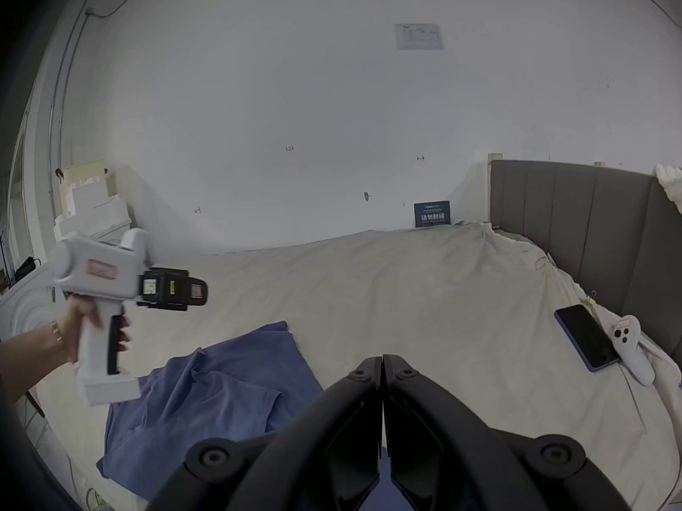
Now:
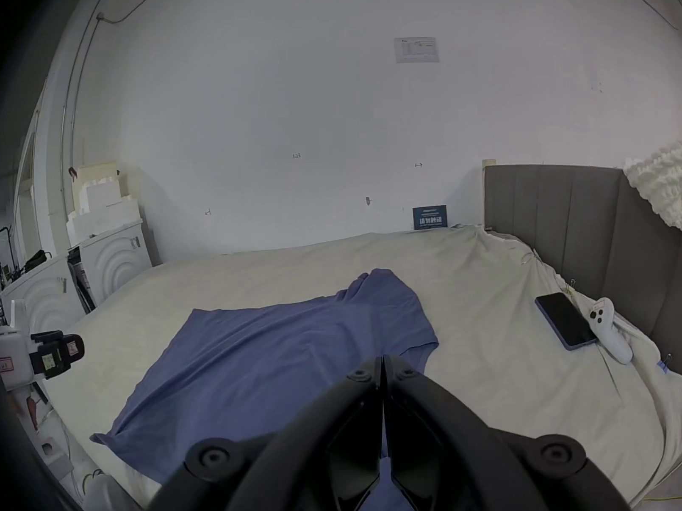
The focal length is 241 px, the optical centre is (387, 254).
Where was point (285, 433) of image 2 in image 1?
on the gripper
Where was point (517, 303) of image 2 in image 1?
[536, 318]
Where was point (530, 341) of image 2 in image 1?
[552, 362]
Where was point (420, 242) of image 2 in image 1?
[423, 242]
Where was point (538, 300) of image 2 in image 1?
[557, 314]
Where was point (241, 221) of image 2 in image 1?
[232, 218]
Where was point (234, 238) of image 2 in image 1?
[225, 236]
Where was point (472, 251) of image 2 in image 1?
[482, 253]
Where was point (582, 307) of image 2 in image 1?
[604, 323]
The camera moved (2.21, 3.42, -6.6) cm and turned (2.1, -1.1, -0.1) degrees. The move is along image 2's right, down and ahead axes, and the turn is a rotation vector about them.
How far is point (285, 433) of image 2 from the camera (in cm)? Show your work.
In image 1: it moves with the camera, so can't triangulate
Estimated depth ≈ 5.1 cm
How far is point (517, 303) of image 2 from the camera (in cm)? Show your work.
In image 1: (536, 318)
Lens distortion: too large to triangulate
Estimated depth ≈ 47.0 cm
